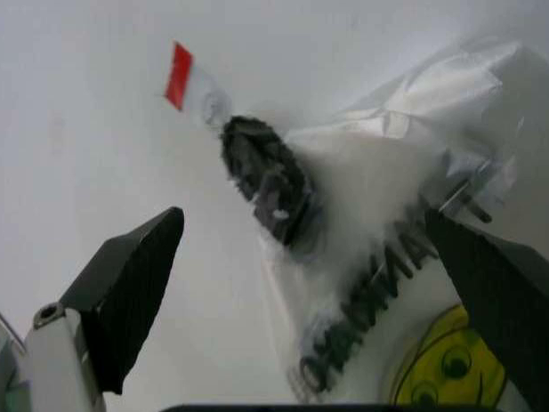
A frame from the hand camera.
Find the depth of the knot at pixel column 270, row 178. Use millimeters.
258
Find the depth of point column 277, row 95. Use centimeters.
26.4
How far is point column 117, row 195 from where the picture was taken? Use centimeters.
40.6
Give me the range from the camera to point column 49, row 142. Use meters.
0.443
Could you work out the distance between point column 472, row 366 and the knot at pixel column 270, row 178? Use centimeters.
20.3
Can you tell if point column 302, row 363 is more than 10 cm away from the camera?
yes
